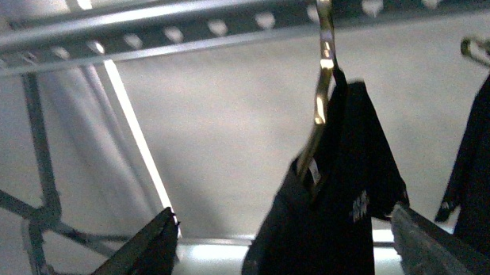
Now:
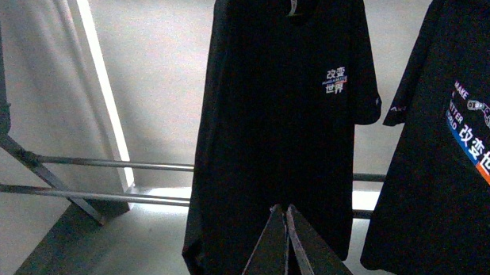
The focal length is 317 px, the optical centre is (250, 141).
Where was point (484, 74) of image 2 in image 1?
out of view
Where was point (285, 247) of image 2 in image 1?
on the gripper
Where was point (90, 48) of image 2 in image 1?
[127, 121]
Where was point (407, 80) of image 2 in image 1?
[460, 177]
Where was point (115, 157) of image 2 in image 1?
hidden
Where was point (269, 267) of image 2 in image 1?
on the gripper
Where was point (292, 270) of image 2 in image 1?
on the gripper
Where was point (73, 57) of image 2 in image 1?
[112, 131]
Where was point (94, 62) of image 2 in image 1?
[132, 133]
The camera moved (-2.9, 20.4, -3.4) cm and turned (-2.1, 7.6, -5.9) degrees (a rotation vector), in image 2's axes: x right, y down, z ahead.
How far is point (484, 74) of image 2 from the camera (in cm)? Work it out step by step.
Match in image 1: out of view, so can't triangulate
Depth by eye: about 48.3 cm
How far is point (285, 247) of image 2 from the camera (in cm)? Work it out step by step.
Match in image 1: it moves with the camera, so can't triangulate
Depth by eye: about 8.1 cm
